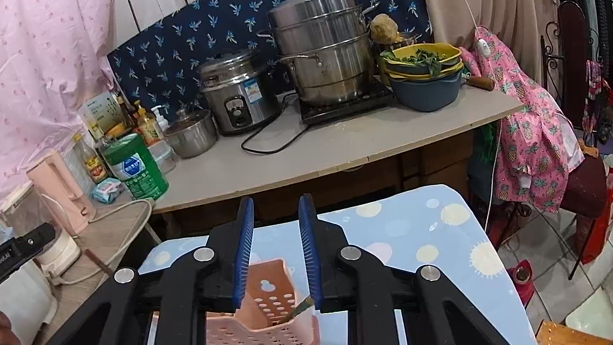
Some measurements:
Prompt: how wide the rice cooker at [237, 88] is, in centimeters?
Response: My estimate is 22.7 cm.

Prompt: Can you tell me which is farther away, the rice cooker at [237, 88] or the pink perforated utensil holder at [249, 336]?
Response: the rice cooker

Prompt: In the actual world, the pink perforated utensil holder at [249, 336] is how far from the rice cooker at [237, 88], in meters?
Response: Around 0.712 m.

